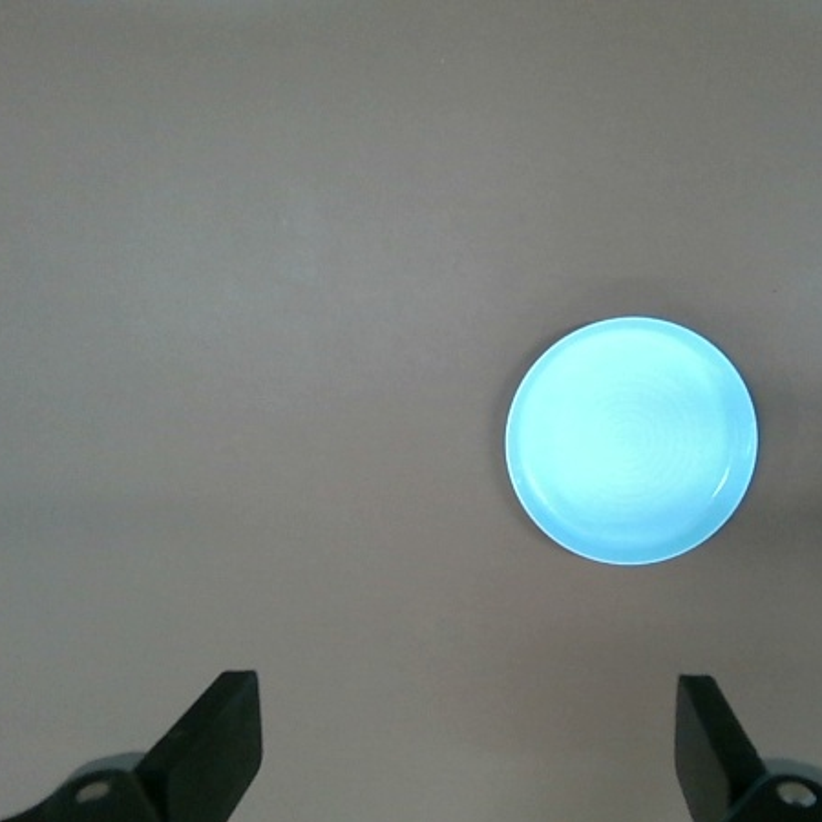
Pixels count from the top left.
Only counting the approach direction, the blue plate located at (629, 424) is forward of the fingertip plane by 37 centimeters.
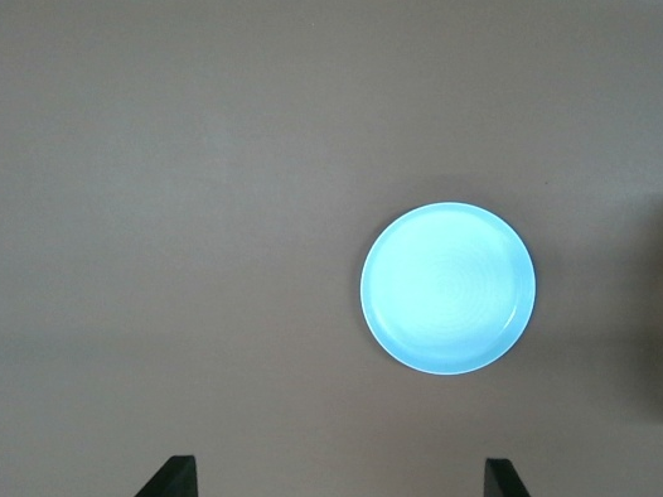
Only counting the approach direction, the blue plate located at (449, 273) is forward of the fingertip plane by 37 centimeters.
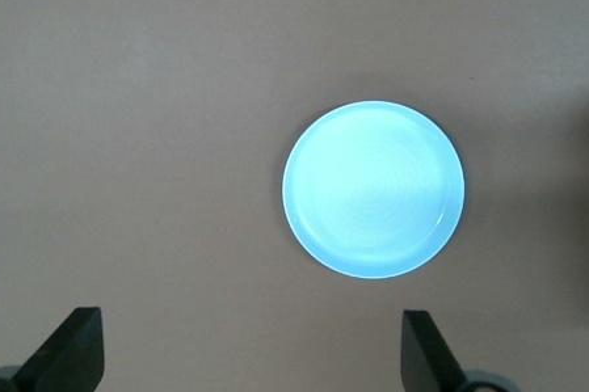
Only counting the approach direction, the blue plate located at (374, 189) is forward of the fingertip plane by 37 centimeters.
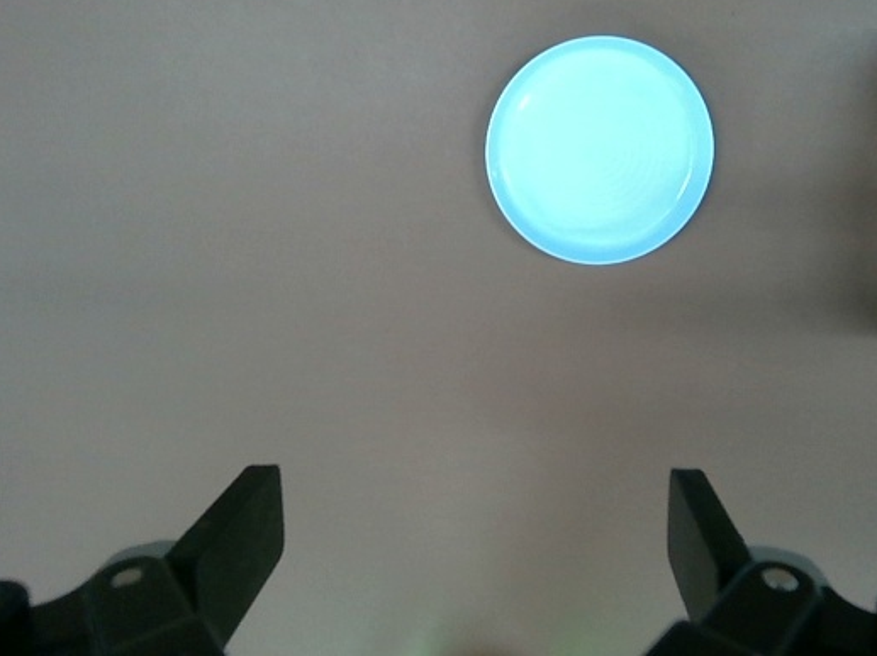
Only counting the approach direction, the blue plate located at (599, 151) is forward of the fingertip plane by 39 centimeters.
